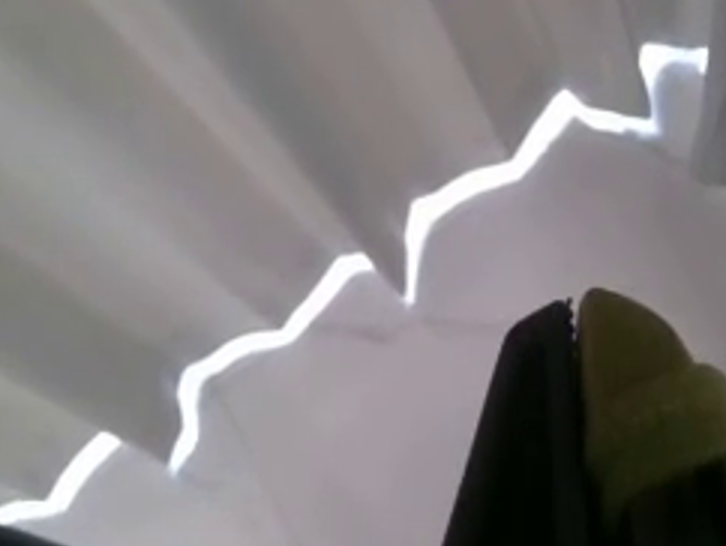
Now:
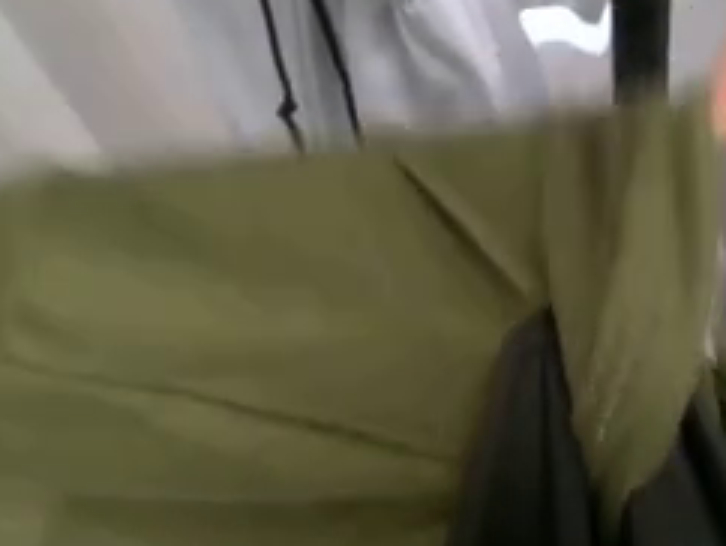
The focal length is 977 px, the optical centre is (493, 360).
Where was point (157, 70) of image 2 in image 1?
out of view
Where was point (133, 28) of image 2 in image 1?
out of view
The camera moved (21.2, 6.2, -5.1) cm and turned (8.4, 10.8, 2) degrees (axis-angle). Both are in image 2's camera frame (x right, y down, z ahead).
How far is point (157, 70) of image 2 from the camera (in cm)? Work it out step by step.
Same point in image 1: out of view, so can't triangulate
Estimated depth ≈ 124.1 cm
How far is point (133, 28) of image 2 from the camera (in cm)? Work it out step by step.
Same point in image 1: out of view, so can't triangulate
Estimated depth ≈ 117.9 cm
